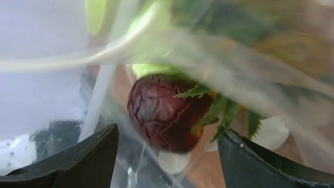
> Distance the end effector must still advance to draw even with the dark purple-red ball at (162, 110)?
16 mm
